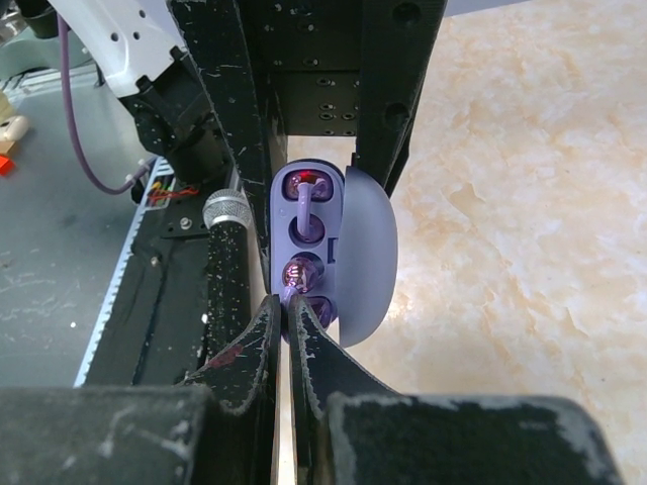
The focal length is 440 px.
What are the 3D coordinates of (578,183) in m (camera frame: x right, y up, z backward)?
(0.236, 0.055, -0.416)

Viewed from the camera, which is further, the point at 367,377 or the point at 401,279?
the point at 401,279

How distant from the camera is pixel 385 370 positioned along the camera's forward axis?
356 millimetres

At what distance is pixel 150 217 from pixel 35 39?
0.557 metres

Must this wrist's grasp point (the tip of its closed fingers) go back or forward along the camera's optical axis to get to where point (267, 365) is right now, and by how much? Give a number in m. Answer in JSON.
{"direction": "back", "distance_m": 0.060}

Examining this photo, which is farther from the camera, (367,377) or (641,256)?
(641,256)

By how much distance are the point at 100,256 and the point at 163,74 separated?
0.225 meters

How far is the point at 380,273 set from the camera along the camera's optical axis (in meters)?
0.139

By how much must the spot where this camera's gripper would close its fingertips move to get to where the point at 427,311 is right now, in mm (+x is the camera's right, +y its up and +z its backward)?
(100, -37, -228)

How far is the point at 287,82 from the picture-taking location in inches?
6.54

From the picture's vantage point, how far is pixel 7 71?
0.837m

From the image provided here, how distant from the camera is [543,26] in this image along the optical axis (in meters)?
0.553

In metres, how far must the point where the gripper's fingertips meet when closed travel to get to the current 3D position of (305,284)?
0.009

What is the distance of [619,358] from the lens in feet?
1.066

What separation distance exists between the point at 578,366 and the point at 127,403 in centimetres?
36.6

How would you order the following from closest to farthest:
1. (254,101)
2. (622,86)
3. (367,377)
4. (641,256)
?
(367,377) < (254,101) < (641,256) < (622,86)

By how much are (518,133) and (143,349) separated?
1.432 feet

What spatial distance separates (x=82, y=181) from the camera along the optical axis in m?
0.583

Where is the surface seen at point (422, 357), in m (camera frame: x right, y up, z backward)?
(0.079, -0.092, -0.355)

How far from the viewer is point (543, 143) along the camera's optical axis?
1.480 feet

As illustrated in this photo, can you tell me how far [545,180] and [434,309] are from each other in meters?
0.172

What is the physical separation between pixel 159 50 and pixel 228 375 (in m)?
0.397

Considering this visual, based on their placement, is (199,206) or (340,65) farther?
(199,206)

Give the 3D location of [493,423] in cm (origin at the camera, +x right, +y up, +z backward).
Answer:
(1.3, -1.3, -3.3)

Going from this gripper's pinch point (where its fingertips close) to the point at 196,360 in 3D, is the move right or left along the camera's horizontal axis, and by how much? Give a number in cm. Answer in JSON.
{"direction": "left", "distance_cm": 10.5}

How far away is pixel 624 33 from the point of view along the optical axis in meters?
0.515

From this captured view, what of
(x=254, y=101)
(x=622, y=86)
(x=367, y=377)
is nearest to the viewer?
(x=367, y=377)
